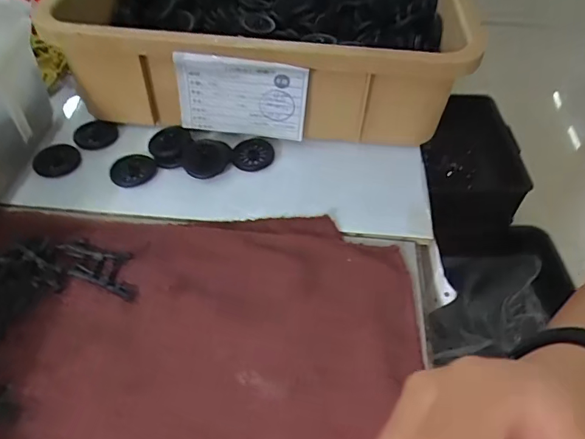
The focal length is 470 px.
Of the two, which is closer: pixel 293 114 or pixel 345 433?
pixel 345 433

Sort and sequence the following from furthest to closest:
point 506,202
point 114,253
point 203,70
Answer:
point 506,202 > point 203,70 > point 114,253

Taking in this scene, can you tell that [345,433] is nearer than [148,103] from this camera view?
Yes

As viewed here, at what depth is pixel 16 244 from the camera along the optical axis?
0.334 metres

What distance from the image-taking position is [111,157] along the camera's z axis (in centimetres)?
42.4

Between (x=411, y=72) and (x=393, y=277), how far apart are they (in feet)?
0.509

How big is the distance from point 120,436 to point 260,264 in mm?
138

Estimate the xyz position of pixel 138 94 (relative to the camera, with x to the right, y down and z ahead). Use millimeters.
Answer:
(-133, -108, 408)

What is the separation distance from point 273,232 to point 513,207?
2.727 ft

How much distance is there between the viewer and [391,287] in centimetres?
33.7

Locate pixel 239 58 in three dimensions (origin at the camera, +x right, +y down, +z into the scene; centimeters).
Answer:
(-4.1, -12.7, 37.0)

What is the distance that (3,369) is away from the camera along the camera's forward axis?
0.287 meters

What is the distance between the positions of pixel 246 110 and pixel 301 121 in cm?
4.9

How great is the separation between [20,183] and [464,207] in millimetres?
879

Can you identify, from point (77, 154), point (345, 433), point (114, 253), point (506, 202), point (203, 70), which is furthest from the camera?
point (506, 202)

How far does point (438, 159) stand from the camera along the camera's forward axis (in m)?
1.153

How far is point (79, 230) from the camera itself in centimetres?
35.6

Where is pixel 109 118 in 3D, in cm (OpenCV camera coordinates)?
(-17.0, -9.4, 43.7)

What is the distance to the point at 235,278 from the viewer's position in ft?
1.092

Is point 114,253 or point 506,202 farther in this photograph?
point 506,202

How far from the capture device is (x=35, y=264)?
327 millimetres

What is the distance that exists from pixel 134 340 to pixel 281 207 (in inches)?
6.95

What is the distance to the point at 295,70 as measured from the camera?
376mm
